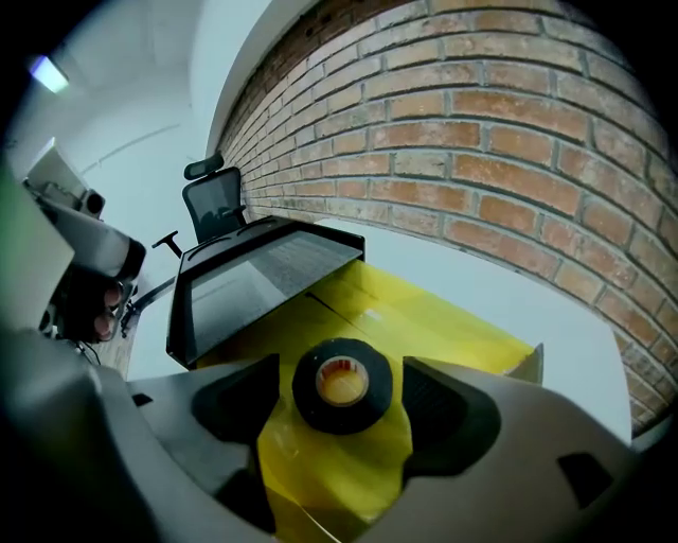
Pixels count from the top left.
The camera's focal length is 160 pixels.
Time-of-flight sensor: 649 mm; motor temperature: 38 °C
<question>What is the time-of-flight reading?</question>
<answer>649 mm</answer>
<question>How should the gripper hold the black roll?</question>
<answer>Grip gently by its outer edges</answer>
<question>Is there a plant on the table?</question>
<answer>No, there's no plant on the table.</answer>
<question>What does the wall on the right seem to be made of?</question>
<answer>Bricks and mortar</answer>
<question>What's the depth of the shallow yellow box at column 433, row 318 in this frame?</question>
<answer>~0.136 m</answer>
